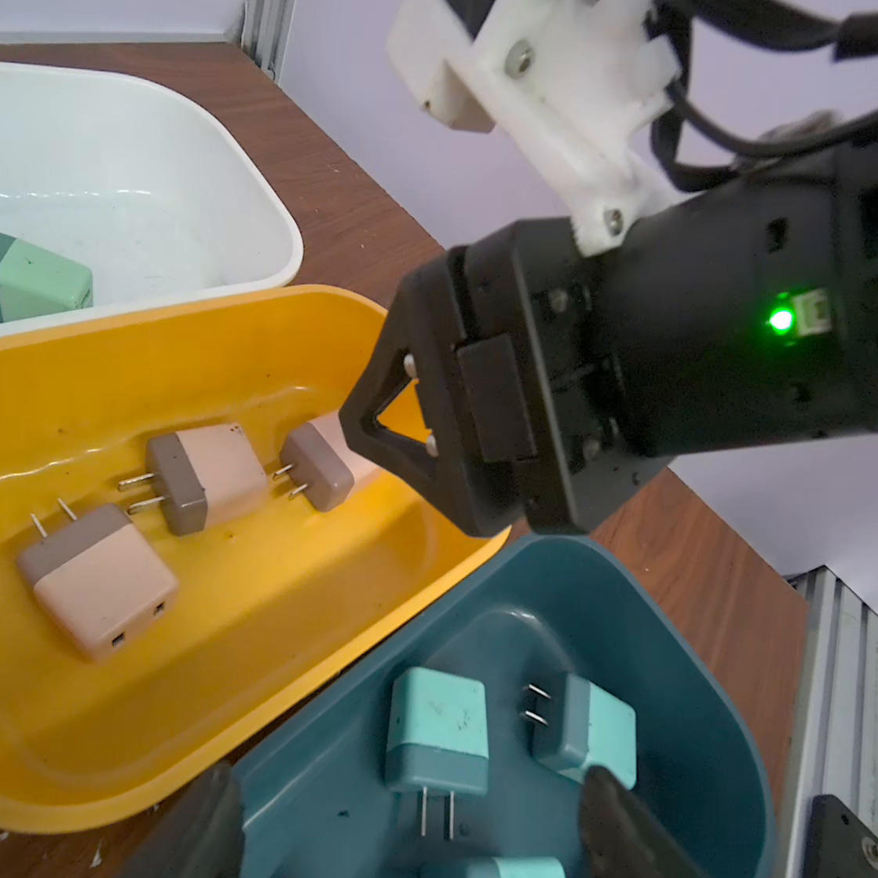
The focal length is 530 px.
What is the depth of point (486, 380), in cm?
12.6
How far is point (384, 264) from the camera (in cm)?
43.5
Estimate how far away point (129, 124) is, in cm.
31.3
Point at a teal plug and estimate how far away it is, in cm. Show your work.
Position in the image: (587, 723)
Edges: (534, 723), (635, 736)
Size in the image = sqrt((635 - 534)**2 + (736 - 723)**2) = 102 px
Physical size ~ 5.1 cm
Distance = focal length * physical size / size in the image = 530 * 5.1 / 102 = 26.5 cm
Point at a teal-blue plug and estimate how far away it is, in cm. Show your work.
Position in the image: (435, 740)
Edges: (387, 748), (487, 758)
Size in the image = sqrt((487 - 387)**2 + (758 - 748)**2) = 100 px
Physical size ~ 4.4 cm
Distance = focal length * physical size / size in the image = 530 * 4.4 / 100 = 23.3 cm
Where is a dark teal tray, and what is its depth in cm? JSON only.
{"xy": [550, 612], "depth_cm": 29.7}
